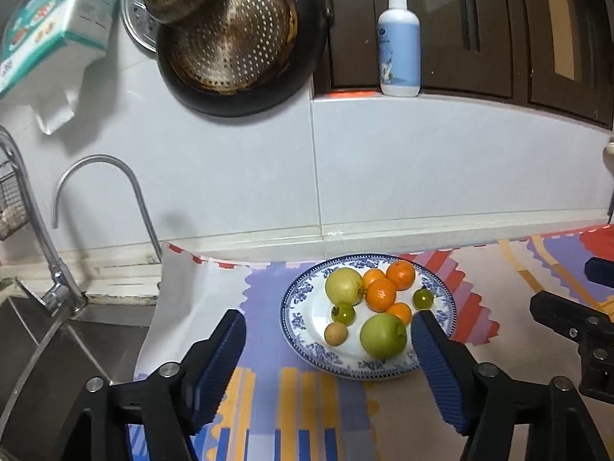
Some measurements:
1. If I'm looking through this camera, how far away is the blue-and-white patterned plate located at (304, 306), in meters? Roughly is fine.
~0.35 m
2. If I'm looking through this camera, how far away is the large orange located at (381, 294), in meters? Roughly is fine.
~0.32 m
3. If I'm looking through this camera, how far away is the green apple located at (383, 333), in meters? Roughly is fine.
~0.26 m
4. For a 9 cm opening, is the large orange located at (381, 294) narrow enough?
yep
